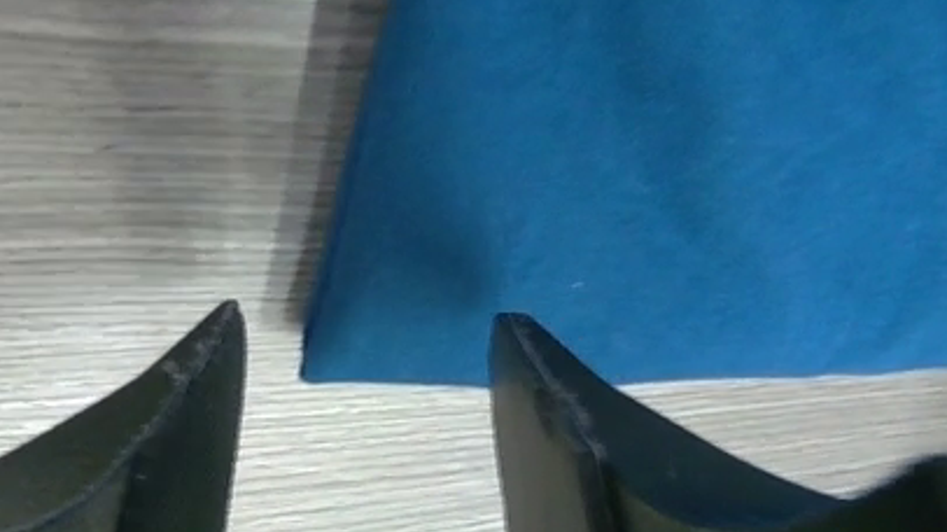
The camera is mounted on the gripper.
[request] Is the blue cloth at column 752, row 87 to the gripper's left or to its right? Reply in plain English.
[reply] To line up with the blue cloth at column 752, row 87, the gripper must shift right.
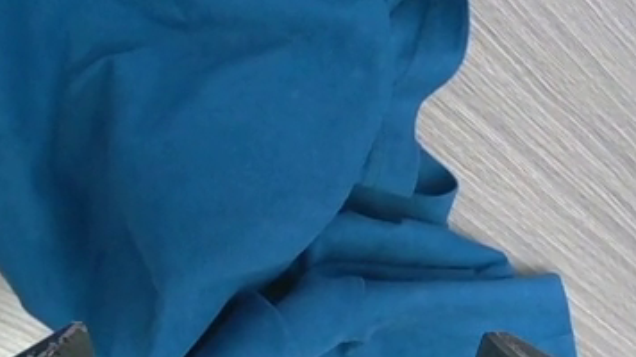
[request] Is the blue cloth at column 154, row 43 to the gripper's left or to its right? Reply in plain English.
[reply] To line up with the blue cloth at column 154, row 43, the gripper must shift left.
